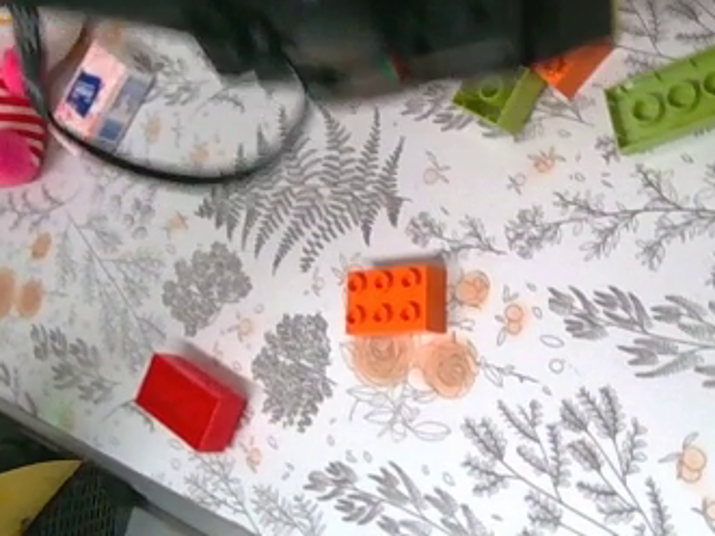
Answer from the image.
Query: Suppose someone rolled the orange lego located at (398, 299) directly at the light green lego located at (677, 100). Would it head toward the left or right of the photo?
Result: Right
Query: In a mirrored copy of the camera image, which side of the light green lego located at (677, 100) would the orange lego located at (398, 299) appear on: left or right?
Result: Right
